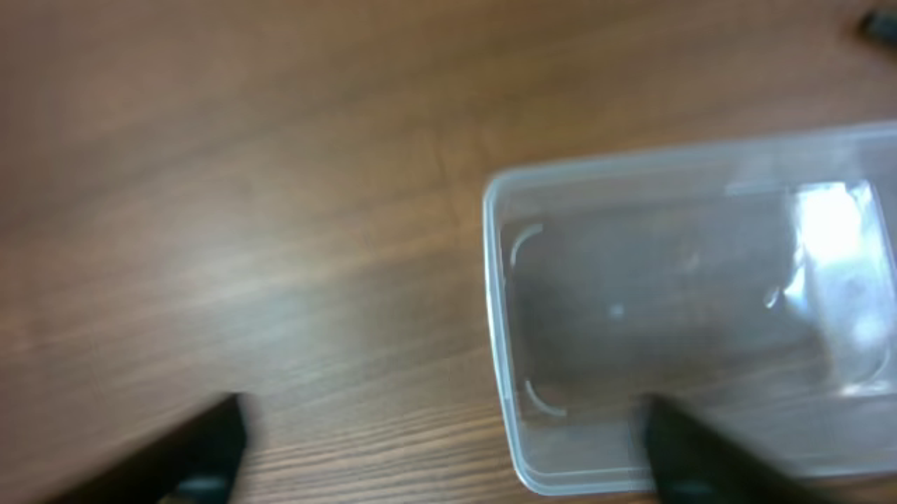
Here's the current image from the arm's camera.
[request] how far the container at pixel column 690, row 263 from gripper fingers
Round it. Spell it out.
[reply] thirty-two centimetres
